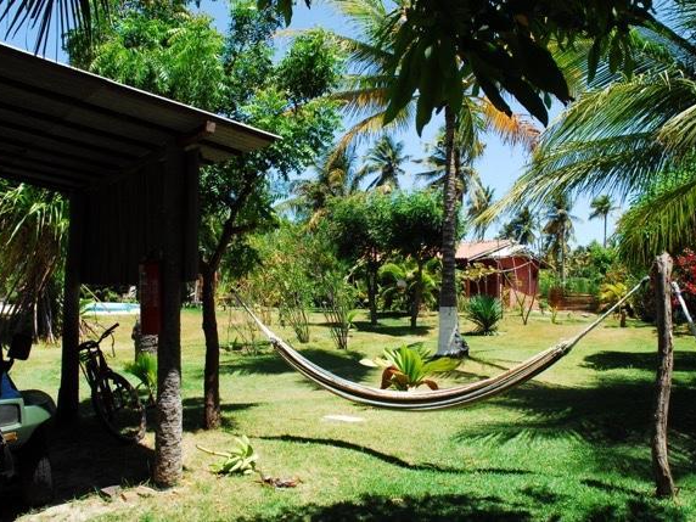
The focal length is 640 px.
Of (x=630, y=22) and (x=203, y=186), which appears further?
(x=203, y=186)

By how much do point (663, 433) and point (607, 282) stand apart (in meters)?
19.1

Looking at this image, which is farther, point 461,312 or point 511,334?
point 461,312

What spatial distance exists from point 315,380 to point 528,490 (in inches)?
81.8

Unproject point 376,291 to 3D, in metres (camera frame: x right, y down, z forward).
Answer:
(0.97, 1.04, 21.78)

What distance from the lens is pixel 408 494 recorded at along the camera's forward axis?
13.8ft

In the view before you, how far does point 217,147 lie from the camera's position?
15.2 feet

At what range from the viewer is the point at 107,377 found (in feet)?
19.0

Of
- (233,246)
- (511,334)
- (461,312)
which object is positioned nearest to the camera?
(233,246)

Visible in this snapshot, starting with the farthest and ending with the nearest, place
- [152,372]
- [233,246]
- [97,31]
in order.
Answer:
[233,246]
[152,372]
[97,31]

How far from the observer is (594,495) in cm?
416

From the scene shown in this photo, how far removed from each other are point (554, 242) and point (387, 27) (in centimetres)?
4949

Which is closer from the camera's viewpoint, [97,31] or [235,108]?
[97,31]

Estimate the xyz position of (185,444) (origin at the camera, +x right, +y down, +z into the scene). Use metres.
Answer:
(-1.38, 1.56, 5.37)

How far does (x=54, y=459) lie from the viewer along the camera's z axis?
4.95m

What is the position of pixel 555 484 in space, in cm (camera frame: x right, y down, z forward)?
(142, 153, 440)

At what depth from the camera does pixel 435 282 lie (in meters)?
18.9

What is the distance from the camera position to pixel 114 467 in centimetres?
472

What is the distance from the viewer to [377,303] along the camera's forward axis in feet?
78.6

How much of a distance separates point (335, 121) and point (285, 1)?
4313 mm

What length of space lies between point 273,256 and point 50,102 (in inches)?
448

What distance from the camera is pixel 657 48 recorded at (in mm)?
6938

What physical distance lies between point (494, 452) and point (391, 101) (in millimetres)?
4414
